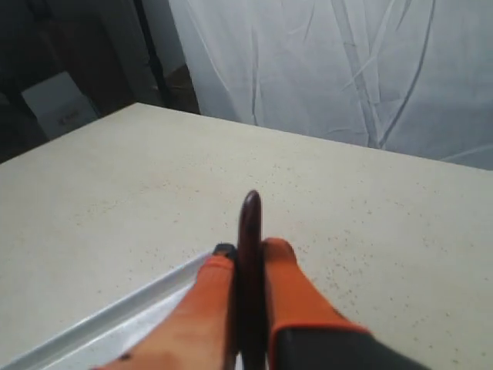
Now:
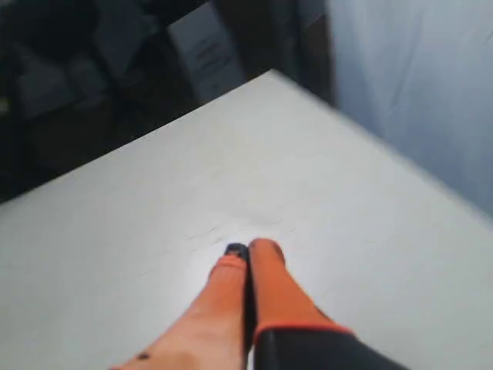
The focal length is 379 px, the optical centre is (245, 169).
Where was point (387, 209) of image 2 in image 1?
[265, 153]
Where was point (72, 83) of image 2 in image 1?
out of view
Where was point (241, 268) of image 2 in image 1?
on the gripper
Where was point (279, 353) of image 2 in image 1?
on the gripper
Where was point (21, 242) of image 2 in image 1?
out of view
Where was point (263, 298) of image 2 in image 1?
on the gripper
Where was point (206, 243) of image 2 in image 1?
[93, 214]
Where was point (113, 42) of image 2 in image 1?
out of view
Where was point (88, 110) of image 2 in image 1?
out of view
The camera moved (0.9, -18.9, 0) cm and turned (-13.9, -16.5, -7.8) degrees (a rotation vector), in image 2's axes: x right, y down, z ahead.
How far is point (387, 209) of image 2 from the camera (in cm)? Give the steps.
Same point in image 1: (265, 153)
Lens distortion: small
Corrected for the turn = (265, 153) rotated by (13.9, 16.5, 7.8) degrees = (392, 65)
Shift in y = 65 - 209 = -144 px
Pixels from centre = 65 - 169 = -104 px
Depth = (focal length × move down - pixels from centre × move ahead) / shift = (379 × (-18.9) - (-104) × 0) / (-144) = (-7163.1 - 0) / (-144) = -7163.1 / (-144) = 49.7 cm
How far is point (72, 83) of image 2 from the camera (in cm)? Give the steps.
Same point in image 1: out of view, so can't triangulate
Depth by eye ≈ 166.8 cm
